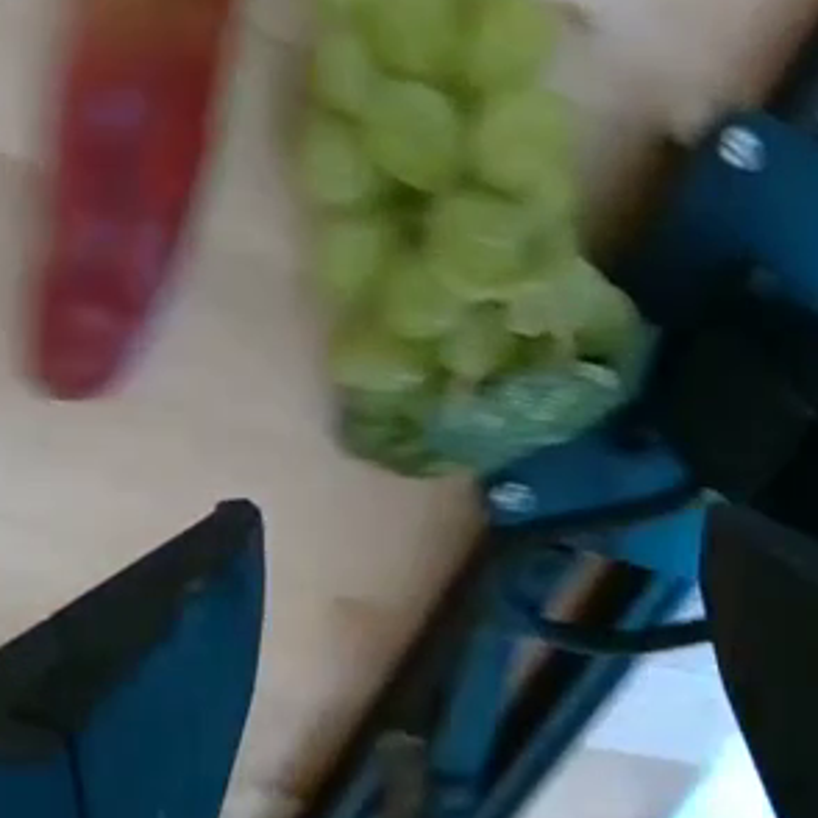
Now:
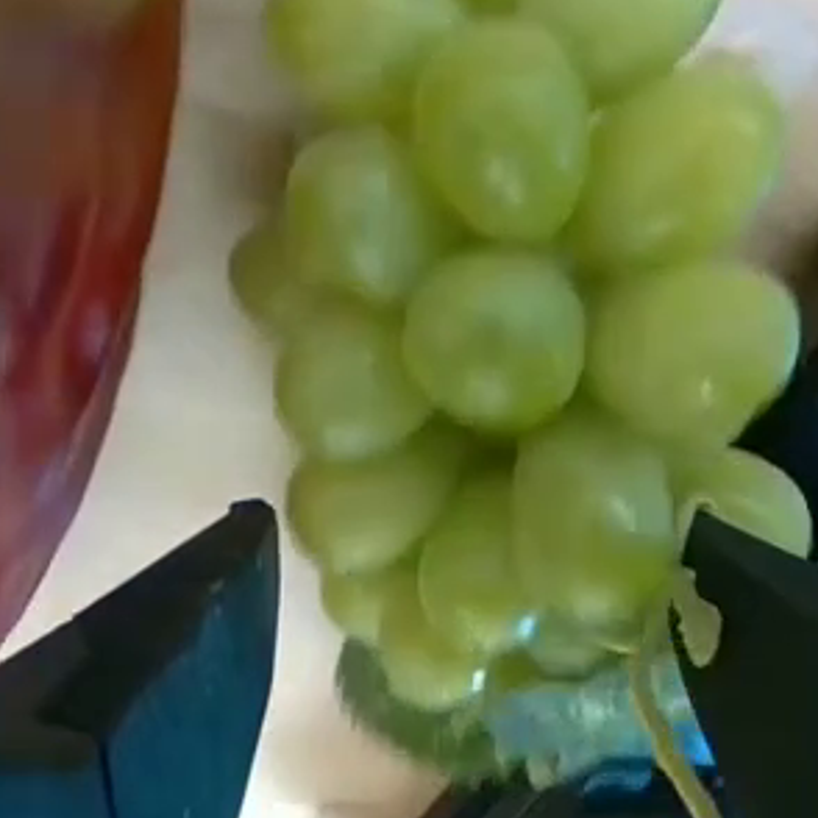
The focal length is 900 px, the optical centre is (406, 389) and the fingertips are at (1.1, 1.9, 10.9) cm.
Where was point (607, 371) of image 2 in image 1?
[475, 159]
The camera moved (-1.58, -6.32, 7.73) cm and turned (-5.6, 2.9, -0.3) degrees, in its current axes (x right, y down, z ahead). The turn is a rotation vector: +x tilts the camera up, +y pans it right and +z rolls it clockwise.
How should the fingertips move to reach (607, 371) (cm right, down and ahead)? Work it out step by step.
Match in image 1: (475, 159)
Lens distortion: small
Without the rotation = (475, 159) rotated by (5.6, -2.9, 0.3) degrees = (432, 64)
Shift in y = 64 - 371 = -307 px
Pixels from centre = 64 - 389 = -325 px
Depth = (focal length × move down - pixels from centre × move ahead) / shift = (900 × (-6.32) - (-325) × 7.73) / (-307) = (-5688 - (-2512.25)) / (-307) = -3175.75 / (-307) = 10.3 cm
Right of the camera = (x - centre x) × depth / focal length = (607 - 406) × 10.3 / 900 = 2.3 cm
Down from the camera = (y - centre y) × depth / focal length = (371 - 389) × 10.3 / 900 = -0.2 cm
From the fingertips = (right, down, depth) - fingertips = (2.3, -0.2, 10.3) - (1.1, 1.9, 10.9) = (1.2, -2.1, -0.6) cm
Between the fingers? no
